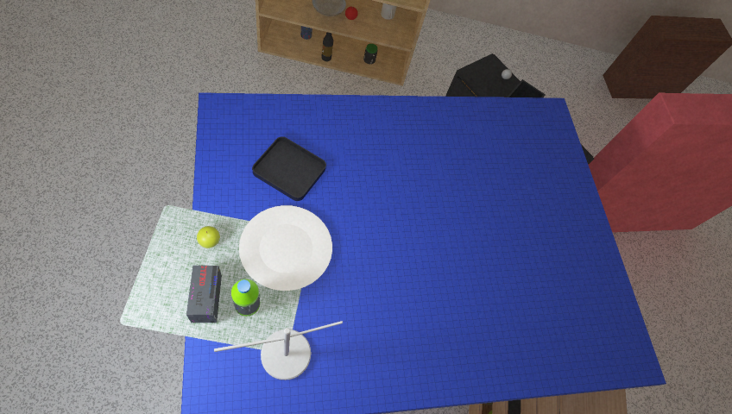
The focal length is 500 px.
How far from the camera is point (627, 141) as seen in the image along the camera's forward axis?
2055mm

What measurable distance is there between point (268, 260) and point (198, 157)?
40.3 cm

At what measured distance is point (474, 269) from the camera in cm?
150.7

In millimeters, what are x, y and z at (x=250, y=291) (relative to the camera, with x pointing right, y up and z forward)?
(-285, -208, 1243)

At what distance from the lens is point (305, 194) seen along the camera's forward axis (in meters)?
1.524

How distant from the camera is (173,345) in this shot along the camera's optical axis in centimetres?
213.6

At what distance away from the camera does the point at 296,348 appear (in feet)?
4.298

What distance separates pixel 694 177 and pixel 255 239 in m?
1.953

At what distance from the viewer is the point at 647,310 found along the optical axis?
100.54 inches

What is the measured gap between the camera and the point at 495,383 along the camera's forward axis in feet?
4.460

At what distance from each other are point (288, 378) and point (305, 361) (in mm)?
57

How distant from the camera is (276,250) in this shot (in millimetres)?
1436

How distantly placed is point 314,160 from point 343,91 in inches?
55.76

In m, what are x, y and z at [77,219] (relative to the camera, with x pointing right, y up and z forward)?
(-1.336, -0.058, 2.326)

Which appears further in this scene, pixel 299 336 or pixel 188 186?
pixel 188 186

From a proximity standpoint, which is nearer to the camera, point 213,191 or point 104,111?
point 213,191

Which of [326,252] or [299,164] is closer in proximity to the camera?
[326,252]

